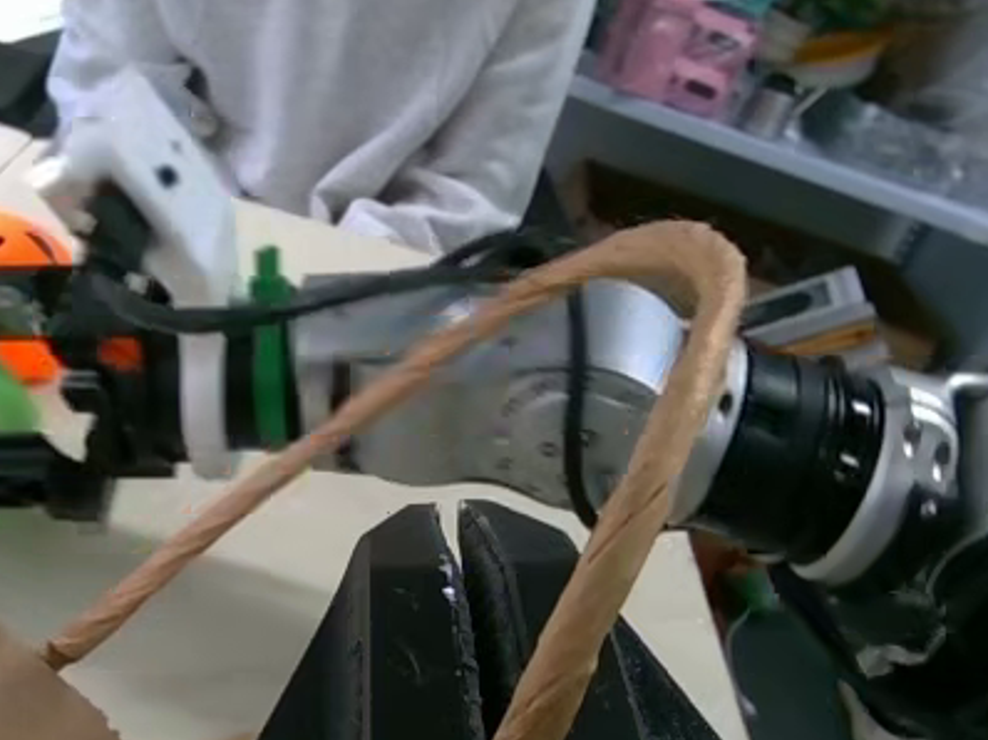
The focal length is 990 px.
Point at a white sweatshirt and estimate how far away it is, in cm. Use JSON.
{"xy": [376, 38], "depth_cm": 80.3}
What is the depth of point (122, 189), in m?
0.272
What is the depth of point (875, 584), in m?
0.286
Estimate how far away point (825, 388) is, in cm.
27.7
